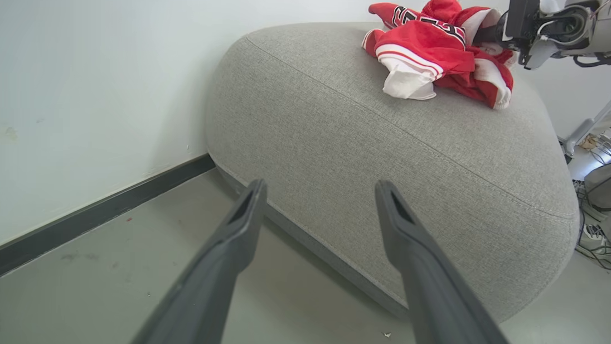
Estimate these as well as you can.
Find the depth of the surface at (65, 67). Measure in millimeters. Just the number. 290
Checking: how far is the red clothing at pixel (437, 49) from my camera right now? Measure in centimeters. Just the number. 30.8
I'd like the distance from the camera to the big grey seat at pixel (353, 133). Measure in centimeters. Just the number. 32.4
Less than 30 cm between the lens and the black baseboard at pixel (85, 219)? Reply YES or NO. NO.
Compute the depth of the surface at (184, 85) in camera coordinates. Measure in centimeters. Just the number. 43.1
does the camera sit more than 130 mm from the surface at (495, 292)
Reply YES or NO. YES.
